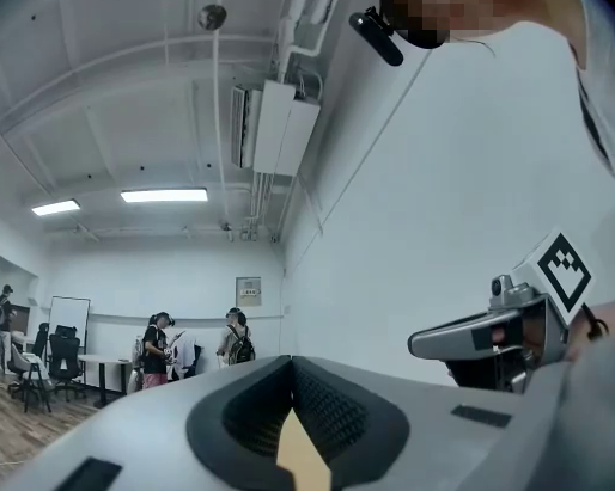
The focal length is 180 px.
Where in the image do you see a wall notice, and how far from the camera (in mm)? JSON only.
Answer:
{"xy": [250, 290], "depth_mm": 3196}

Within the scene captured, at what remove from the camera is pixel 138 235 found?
2.890 meters

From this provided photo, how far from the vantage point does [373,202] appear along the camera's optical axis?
3.869 ft

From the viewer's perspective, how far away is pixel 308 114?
61.37 inches

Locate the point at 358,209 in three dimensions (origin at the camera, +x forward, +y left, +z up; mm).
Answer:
(1349, -382, 273)

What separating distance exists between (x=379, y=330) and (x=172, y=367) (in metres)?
3.238

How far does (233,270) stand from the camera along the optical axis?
3.272m

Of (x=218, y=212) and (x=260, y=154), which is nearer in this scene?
(x=260, y=154)

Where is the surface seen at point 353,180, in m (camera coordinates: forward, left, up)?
(1.423, -0.371, 0.521)

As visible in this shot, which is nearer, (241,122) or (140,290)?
(241,122)

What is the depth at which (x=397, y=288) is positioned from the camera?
3.053 feet

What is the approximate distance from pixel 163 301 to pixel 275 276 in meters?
2.198

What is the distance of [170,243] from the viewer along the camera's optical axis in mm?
3080

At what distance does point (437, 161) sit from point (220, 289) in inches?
133.85

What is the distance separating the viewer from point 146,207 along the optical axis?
2.591 meters

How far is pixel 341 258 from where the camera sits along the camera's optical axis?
1523 mm

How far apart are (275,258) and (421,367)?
10.603ft

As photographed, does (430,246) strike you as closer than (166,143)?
Yes
